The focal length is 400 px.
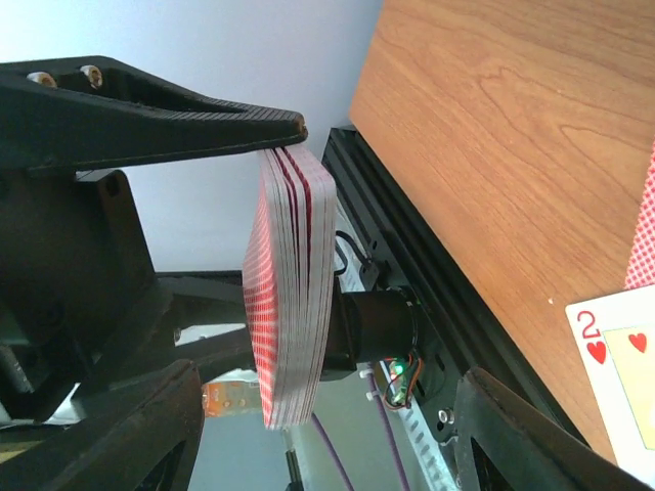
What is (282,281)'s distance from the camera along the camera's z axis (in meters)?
0.080

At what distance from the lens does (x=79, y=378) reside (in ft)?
0.410

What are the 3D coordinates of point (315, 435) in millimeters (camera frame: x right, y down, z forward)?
(-19, 294, 617)

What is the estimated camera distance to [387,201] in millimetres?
426

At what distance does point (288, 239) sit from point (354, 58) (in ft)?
1.596

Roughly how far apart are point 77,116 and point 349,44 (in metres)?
0.461

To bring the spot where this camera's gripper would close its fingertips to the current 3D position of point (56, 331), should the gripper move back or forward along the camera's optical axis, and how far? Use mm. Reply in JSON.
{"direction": "forward", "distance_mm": 23}

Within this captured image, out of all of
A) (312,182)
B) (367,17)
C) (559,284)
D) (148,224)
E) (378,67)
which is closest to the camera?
(312,182)

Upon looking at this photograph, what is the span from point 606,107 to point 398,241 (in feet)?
0.702

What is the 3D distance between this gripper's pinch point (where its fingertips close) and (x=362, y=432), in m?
0.411

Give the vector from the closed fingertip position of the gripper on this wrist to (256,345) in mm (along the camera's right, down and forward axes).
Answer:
(-22, -5, 19)

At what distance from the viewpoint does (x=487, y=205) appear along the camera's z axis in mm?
285

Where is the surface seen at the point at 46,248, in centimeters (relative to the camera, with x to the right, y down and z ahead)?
(-8.1, 0.1, 11.4)

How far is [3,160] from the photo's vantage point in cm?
9.0

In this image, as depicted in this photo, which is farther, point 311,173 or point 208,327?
point 208,327

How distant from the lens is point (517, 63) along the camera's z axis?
0.857 feet

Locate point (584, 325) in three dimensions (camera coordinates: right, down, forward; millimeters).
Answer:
(140, 44, 216)

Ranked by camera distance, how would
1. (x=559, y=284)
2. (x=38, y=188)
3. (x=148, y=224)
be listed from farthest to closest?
(x=148, y=224)
(x=559, y=284)
(x=38, y=188)

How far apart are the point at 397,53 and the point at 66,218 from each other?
36.2 centimetres

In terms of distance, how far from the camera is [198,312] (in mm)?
158

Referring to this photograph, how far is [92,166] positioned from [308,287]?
5.9 centimetres

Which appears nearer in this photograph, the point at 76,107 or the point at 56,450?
the point at 56,450

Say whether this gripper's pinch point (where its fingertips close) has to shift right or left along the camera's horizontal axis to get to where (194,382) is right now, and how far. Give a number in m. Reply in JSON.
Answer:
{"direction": "left", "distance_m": 0.031}

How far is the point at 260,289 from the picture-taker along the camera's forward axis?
0.343 ft

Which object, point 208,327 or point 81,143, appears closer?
point 81,143

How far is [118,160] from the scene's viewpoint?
9.3 cm

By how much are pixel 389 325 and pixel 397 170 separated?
6.02 inches
